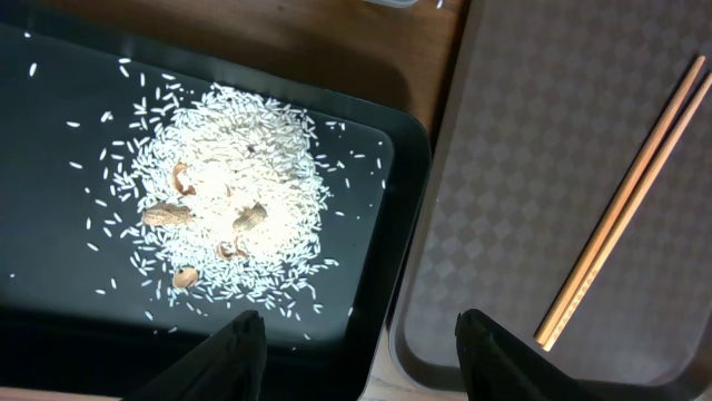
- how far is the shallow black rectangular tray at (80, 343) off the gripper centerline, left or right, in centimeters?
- Left: 16.7 cm
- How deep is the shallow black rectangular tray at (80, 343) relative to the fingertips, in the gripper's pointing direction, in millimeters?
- Approximately 84 mm
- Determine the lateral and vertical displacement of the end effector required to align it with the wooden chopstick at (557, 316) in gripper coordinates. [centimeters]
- Right: 15.4 cm; down: 13.0 cm
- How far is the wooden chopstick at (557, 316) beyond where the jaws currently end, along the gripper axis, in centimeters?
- Approximately 13.9 cm
